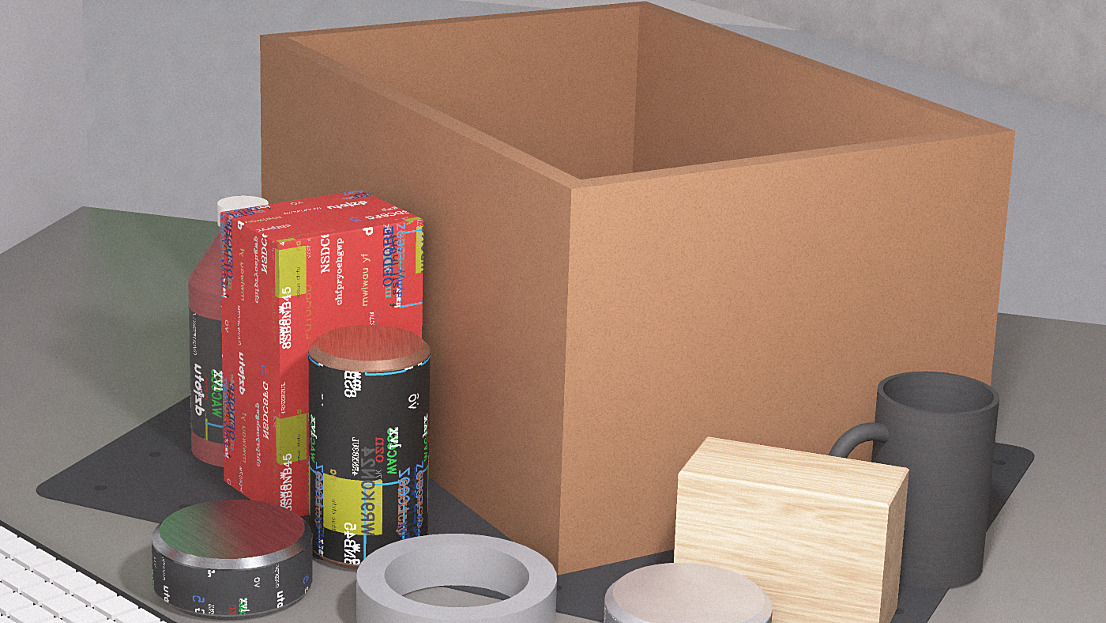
[request] Check: the box at (291, 304) nearer than 0.57 m to camera?
[reply] no
[request] So how far is the box at (291, 304) from the point at (901, 514) (m)? No need to be exact. Leave out the unit.
[reply] 0.4
[request] Are the camera and the can at (231, 559) separated by more than 2 m?
[reply] no
[request] How far does the point at (901, 514) lie from the point of view of this shot (m)? No need to be exact. Leave out the unit.
[reply] 1.2
[request] What is the distance between the point at (858, 184) and the can at (231, 559), measured point to point (m)? No need to be exact. Leave out the unit.
[reply] 0.4
[request] what is distance of the point at (871, 277) to the camera
Measure in m. No need to be exact. Leave out the unit.
[reply] 1.3
